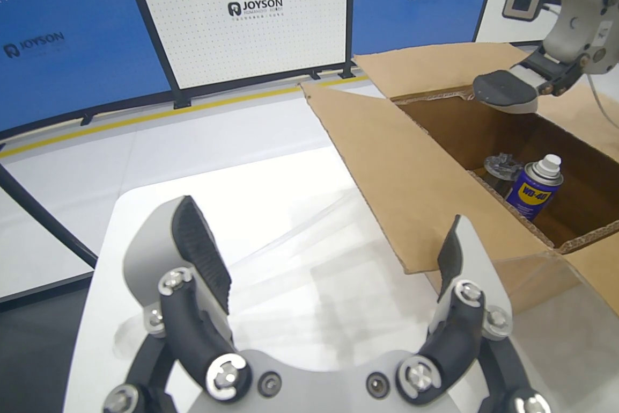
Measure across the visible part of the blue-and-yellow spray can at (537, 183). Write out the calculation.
True size ≈ 4.6 cm
Endpoints: (521, 170), (553, 195)
Size in the image = sqrt((553 - 521)^2 + (195 - 170)^2) = 41 px
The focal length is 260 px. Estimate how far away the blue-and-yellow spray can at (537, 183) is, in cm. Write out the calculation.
Depth = focal length * true size / size in the image = 260 * 4.6 / 41 = 29.2 cm
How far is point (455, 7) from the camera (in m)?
2.380
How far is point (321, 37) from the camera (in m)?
2.181
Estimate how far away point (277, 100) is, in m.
2.140
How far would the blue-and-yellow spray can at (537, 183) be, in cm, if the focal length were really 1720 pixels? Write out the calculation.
Depth = focal length * true size / size in the image = 1720 * 4.6 / 41 = 193.0 cm
